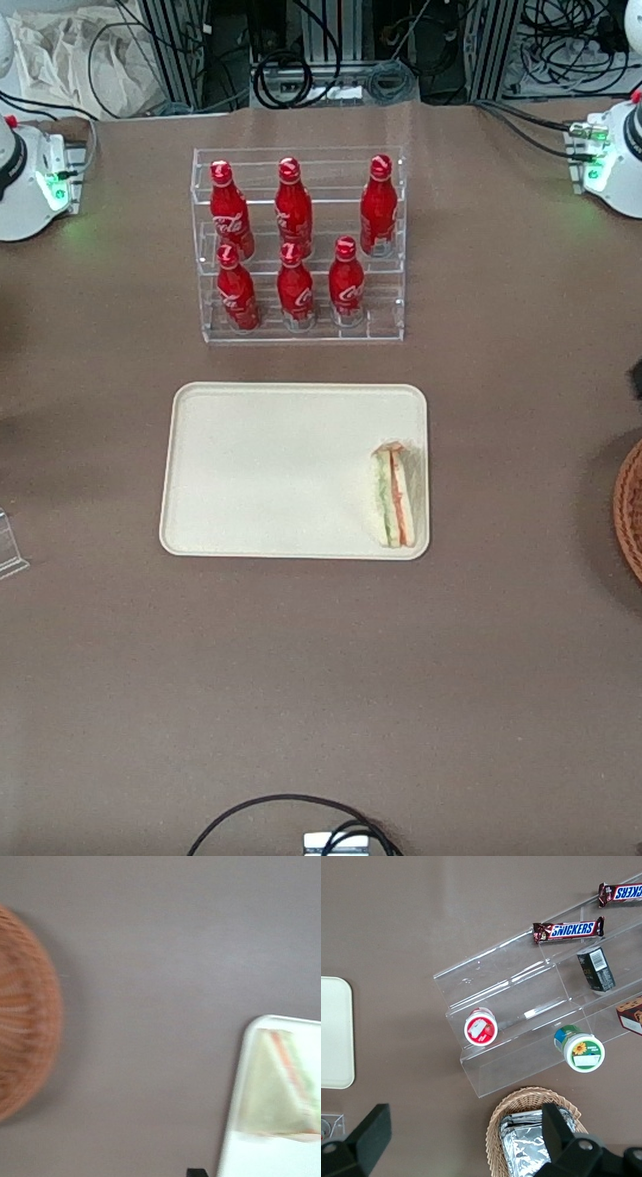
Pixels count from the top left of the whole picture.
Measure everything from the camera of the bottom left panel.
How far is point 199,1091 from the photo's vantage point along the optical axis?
54.4 cm

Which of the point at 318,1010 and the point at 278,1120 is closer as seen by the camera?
the point at 278,1120

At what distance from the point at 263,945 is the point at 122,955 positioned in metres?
0.185

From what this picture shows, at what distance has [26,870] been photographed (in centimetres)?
48.7

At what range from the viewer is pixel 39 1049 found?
18.31 inches

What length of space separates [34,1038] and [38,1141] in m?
0.151

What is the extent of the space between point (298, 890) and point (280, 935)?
0.060m

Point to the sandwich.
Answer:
(288, 1088)

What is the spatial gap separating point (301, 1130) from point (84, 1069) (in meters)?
0.275

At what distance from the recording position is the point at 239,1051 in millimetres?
549

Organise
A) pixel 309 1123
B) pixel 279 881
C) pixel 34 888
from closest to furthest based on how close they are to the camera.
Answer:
pixel 309 1123 < pixel 34 888 < pixel 279 881

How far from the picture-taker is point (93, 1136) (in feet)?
1.722

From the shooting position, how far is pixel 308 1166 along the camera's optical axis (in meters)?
0.575

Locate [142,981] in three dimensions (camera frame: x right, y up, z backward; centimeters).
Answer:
(-2.6, 4.5, -52.1)

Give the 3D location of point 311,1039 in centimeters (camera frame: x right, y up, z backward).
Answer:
(20.3, -3.2, -56.1)

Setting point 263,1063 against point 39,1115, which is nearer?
point 39,1115

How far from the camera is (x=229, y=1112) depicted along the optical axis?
55.2 cm

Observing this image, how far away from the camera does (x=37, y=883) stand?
491 millimetres
